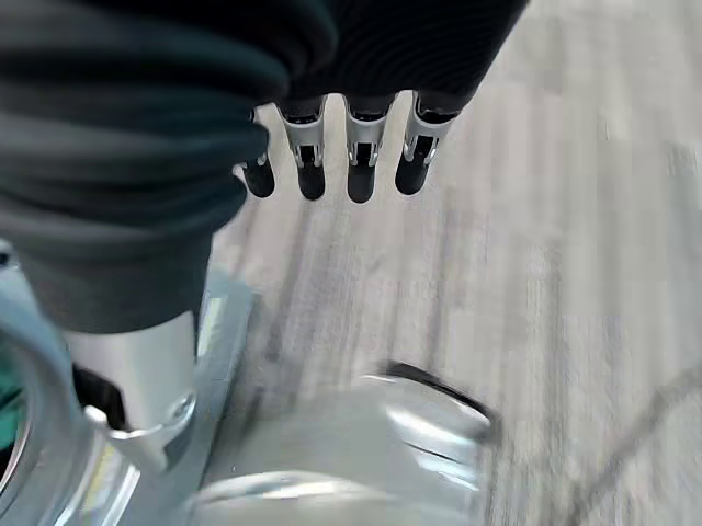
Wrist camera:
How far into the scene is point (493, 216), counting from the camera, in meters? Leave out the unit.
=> 0.669
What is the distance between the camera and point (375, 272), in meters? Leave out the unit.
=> 0.660
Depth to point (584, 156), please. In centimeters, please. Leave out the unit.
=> 68.9
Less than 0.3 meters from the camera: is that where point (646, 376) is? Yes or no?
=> no
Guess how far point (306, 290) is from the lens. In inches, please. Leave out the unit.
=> 26.2
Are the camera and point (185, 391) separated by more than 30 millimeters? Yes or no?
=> yes
